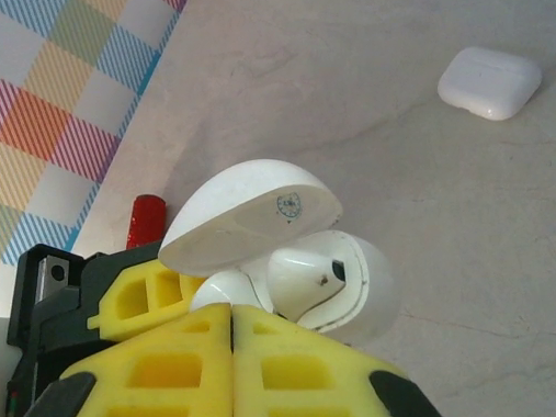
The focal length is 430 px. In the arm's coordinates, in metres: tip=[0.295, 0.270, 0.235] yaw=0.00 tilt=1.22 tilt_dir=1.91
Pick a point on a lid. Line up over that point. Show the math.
Lid: at (248, 213)
Spot straight below the gripper: (520, 410)
Gap right in the picture ≈ 0.013 m (measured parallel to the ground, though from here the point appears left of the landing spot)
Gap up in the picture ≈ 0.020 m
Picture right, in the arm's axes = (cos(yaw), sin(yaw)) = (cos(0.00), sin(0.00)) = (1.000, 0.000)
Picture up, in the arm's axes = (-sin(yaw), cos(yaw)) = (0.000, 1.000)
Move = gap right * picture right + gap up * picture up = 0.013 * (1.000, 0.000) + 0.020 * (0.000, 1.000) = (0.013, 0.020) m
Goal = tip + move = (0.295, 0.270) + (0.013, 0.020) = (0.308, 0.290) m
Distance to move = sqrt(0.013^2 + 0.020^2) = 0.024 m
Lined up before moving (within 0.02 m)? 0.024 >= 0.02, so no
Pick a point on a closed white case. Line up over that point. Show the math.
Closed white case: at (489, 81)
Spot straight below the gripper: (520, 410)
Gap right in the picture ≈ 0.056 m (measured parallel to the ground, though from here the point appears left of the landing spot)
Gap up in the picture ≈ 0.185 m
Picture right, in the arm's axes = (cos(yaw), sin(yaw)) = (cos(0.00), sin(0.00)) = (1.000, 0.000)
Picture up, in the arm's axes = (-sin(yaw), cos(yaw)) = (0.000, 1.000)
Move = gap right * picture right + gap up * picture up = 0.056 * (1.000, 0.000) + 0.185 * (0.000, 1.000) = (0.056, 0.185) m
Goal = tip + move = (0.295, 0.270) + (0.056, 0.185) = (0.351, 0.455) m
Distance to move = sqrt(0.056^2 + 0.185^2) = 0.193 m
Lined up before moving (within 0.02 m)? 0.193 >= 0.02, so no
